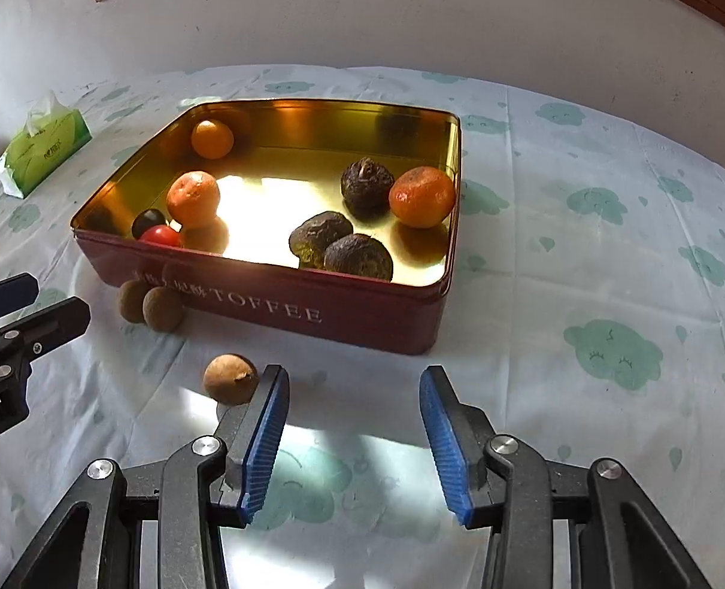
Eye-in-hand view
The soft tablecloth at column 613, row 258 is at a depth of 220 millimetres.
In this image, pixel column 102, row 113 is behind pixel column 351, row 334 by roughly 265 millimetres.
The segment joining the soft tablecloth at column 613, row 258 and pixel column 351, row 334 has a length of 196 millimetres.
